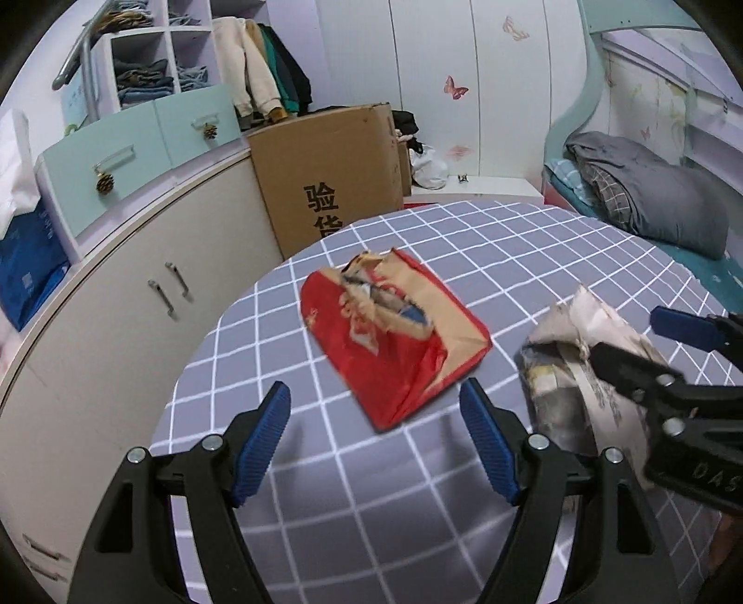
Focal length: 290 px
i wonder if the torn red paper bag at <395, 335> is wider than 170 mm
No
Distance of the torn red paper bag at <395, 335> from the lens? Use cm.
13.2 cm
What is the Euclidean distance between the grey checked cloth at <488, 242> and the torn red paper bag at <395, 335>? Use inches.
7.4 in
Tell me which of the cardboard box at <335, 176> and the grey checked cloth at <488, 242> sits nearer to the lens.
The grey checked cloth
